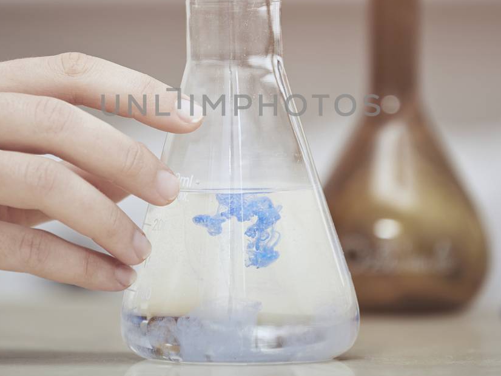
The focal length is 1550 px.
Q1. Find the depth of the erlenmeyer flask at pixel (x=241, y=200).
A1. 21.0 inches

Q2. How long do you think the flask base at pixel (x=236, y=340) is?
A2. 3.1 inches

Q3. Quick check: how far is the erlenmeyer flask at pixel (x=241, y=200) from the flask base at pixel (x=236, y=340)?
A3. 1.9 inches

